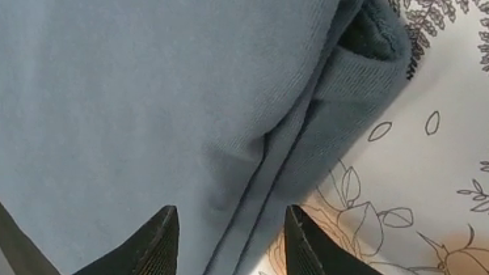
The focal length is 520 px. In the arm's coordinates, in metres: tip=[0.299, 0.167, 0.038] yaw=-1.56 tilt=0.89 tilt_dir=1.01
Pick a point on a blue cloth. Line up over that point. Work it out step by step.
Blue cloth: pixel (143, 25)
Spot straight below the gripper: (248, 206)
Gap right in the picture ~ -0.034 m
Gap up in the picture ~ 0.050 m
Picture right, in the arm's axes = (cos(yaw), sin(yaw)) = (cos(-1.56), sin(-1.56)) = (0.011, -1.000)
Picture up, in the arm's axes = (-sin(yaw), cos(yaw)) = (1.000, 0.011)
Move = gap right * picture right + gap up * picture up = -0.034 * (0.011, -1.000) + 0.050 * (1.000, 0.011) = (0.050, 0.035) m
Goal = tip + move = (0.299, 0.167) + (0.050, 0.035) = (0.349, 0.202) m
Length of the move = sqrt(0.050**2 + 0.035**2) = 0.061 m
Already lined up (within 0.02 m)? 0.061 >= 0.02, so no
